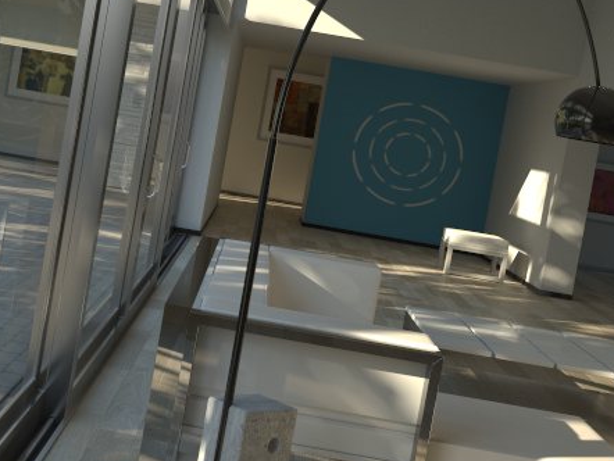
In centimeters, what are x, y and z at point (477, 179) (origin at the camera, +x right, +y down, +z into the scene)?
(215, -65, 1576)

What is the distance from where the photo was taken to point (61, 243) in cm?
457

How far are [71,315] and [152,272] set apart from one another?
3.71 meters

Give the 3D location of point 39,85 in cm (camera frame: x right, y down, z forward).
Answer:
(-81, -44, 366)

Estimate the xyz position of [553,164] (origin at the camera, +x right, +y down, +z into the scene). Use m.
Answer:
(2.51, -0.68, 12.71)

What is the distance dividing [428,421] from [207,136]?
341 inches

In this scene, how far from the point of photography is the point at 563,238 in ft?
40.6

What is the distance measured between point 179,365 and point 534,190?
10.0 m

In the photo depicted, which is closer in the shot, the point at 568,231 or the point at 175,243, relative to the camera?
the point at 175,243

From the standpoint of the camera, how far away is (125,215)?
236 inches

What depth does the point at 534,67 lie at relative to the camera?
1223 centimetres

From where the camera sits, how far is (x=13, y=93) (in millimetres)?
3306

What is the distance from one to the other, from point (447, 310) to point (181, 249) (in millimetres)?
2419

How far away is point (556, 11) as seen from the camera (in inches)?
480

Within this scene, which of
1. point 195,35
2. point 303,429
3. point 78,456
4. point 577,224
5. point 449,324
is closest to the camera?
point 303,429

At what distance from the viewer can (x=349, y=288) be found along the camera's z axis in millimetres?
5811

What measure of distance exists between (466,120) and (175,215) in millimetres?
4950

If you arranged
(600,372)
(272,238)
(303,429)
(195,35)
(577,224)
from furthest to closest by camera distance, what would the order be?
(272,238) > (577,224) > (195,35) > (600,372) > (303,429)

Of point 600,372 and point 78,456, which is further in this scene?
point 600,372

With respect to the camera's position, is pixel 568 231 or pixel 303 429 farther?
pixel 568 231

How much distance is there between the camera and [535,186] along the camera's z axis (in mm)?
13365

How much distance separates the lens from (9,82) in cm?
323

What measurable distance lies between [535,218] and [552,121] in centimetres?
104
